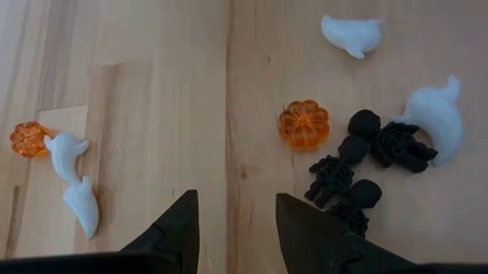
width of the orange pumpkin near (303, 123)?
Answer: 23 mm
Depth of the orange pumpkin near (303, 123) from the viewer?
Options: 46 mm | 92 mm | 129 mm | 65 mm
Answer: 129 mm
